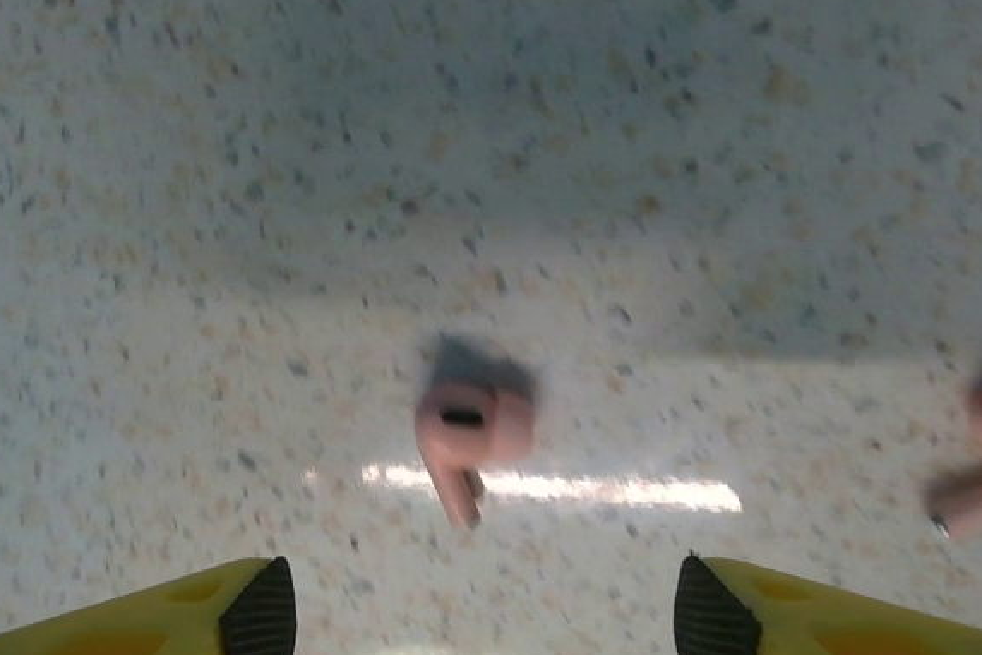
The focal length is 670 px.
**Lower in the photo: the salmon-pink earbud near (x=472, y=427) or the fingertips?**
The fingertips

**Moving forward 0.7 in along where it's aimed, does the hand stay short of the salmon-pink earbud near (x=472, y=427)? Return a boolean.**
True

